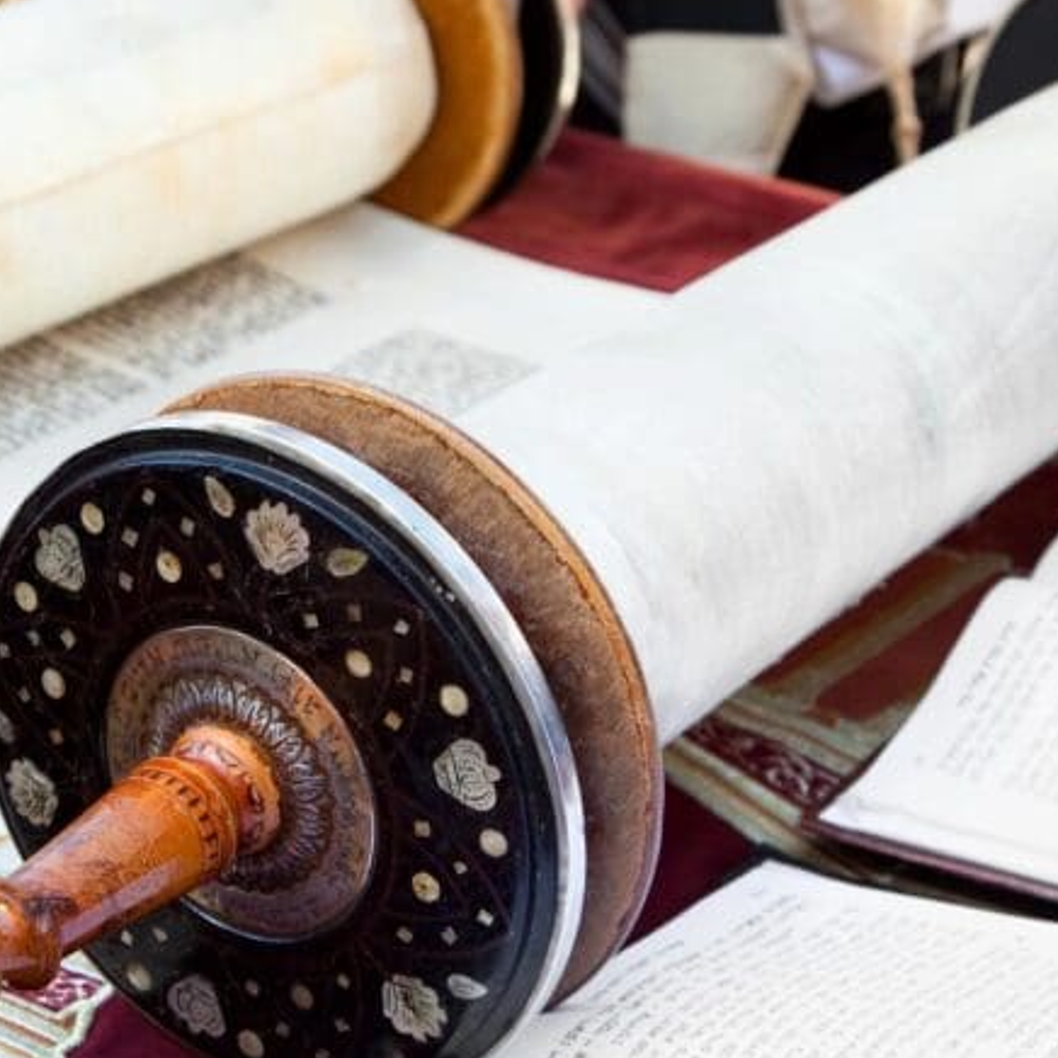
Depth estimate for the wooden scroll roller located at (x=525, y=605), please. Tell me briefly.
Roughly 100.7 centimeters.
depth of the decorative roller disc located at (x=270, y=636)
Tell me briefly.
I'd say 101.7 centimeters.
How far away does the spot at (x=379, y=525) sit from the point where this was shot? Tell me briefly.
99.0 centimeters from the camera.
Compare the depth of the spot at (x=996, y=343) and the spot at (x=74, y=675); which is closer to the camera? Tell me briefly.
Should be the spot at (x=74, y=675).
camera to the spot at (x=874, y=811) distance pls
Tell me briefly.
That's 116.9 centimeters.
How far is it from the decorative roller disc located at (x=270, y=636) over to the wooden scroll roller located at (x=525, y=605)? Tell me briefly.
Estimated: 6.6 centimeters.
